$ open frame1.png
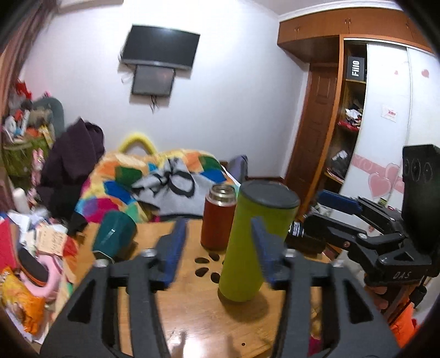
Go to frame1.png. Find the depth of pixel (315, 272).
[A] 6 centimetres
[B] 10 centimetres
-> [A]
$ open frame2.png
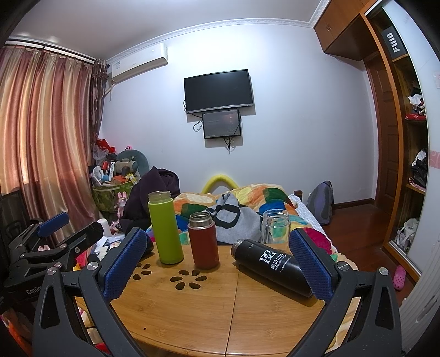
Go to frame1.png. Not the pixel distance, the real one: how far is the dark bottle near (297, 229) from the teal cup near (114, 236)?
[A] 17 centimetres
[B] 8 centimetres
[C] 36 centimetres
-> [C]
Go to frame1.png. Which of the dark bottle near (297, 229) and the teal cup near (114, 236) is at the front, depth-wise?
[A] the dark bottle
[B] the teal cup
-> [B]
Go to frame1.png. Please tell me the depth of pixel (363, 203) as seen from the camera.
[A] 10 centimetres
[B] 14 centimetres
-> [B]
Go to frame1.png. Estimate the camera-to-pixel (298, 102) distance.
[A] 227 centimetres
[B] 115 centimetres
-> [A]
